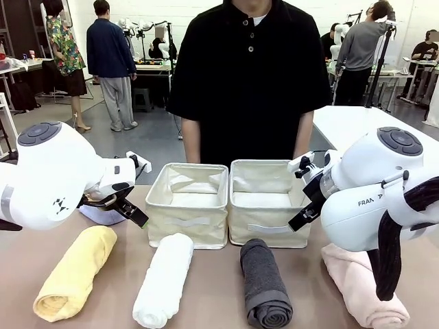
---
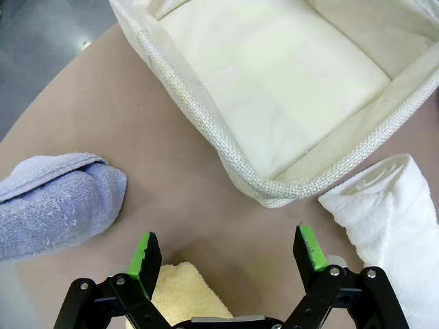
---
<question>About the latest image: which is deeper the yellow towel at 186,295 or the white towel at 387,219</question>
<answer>yellow towel</answer>
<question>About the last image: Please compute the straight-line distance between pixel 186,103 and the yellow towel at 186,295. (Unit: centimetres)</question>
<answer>15.9</answer>
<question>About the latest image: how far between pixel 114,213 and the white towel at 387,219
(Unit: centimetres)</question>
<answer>24.7</answer>
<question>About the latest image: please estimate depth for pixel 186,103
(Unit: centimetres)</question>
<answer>12.2</answer>
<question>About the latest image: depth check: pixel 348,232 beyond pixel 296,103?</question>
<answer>No</answer>
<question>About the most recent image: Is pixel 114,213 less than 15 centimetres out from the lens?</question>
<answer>No</answer>
